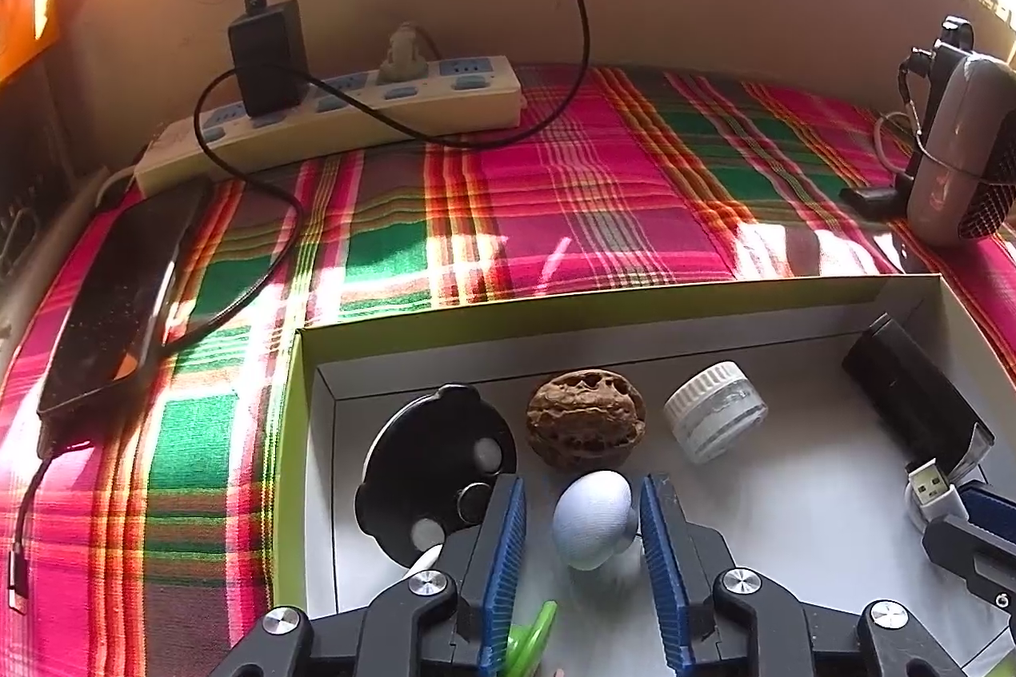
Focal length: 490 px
Q: If a cloth were dragged sideways across the view toward the right, which would be the final one it met, the white jar near x=715, y=408 or the grey speaker near x=974, y=147?
A: the grey speaker
Q: Which direction, left or right as seen in the image, should the grey speaker near x=974, y=147 be nudged to get it closer to the white jar near x=715, y=408?
A: left
Q: Suppose the wrist-camera picture is spun 180 degrees. Of the white jar near x=715, y=408 or the power strip near x=354, y=119, which ends up closer to the image's bottom?
A: the power strip
Q: To crop this photo so the power strip near x=354, y=119 is cut out but the walnut near x=586, y=421 stays in, which side should be trimmed: right or left?
A: left
Q: If the gripper traveled in a straight line from the camera to each object, which trip would be longer, the grey speaker near x=974, y=147 or the white jar near x=715, y=408?
A: the grey speaker
